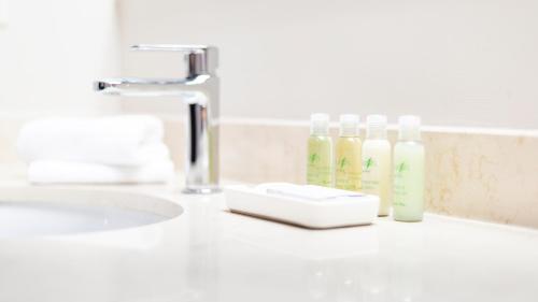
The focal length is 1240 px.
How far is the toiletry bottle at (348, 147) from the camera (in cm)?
125.3
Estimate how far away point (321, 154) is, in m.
1.298
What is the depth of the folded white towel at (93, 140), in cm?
150.7
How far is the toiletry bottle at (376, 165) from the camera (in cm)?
123.2
